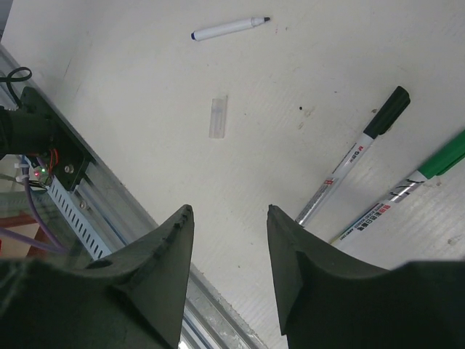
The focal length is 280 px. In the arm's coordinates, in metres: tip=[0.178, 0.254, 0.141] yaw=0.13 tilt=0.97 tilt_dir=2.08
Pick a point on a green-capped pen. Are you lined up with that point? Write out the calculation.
Green-capped pen: at (451, 154)
Spot straight below the gripper: (296, 194)
Gap right in the picture ~ 0.113 m
Gap up in the picture ~ 0.033 m
Picture right, in the arm's axes = (cos(yaw), sin(yaw)) = (cos(0.13), sin(0.13)) = (0.992, 0.130)
Picture up, in the arm's axes = (-sin(yaw), cos(yaw)) = (-0.130, 0.992)
Move = gap right * picture right + gap up * picture up = 0.113 * (0.992, 0.130) + 0.033 * (-0.130, 0.992) = (0.108, 0.047) m
Goal = tip + move = (0.178, 0.254) + (0.108, 0.047) = (0.286, 0.301) m
Length of the move = sqrt(0.108**2 + 0.047**2) = 0.118 m
Lined up (within 0.02 m)? 0.118 >= 0.02, so no
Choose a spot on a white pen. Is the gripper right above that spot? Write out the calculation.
White pen: at (243, 25)
Spot straight below the gripper: (296, 194)
Gap right in the picture ~ -0.051 m
Gap up in the picture ~ 0.164 m
Picture right, in the arm's axes = (cos(yaw), sin(yaw)) = (cos(0.13), sin(0.13)) = (0.992, 0.130)
Picture up, in the arm's axes = (-sin(yaw), cos(yaw)) = (-0.130, 0.992)
Move = gap right * picture right + gap up * picture up = -0.051 * (0.992, 0.130) + 0.164 * (-0.130, 0.992) = (-0.072, 0.156) m
Goal = tip + move = (0.178, 0.254) + (-0.072, 0.156) = (0.106, 0.410) m
Length of the move = sqrt((-0.072)**2 + 0.156**2) = 0.172 m
Lined up (within 0.02 m)? 0.172 >= 0.02, so no
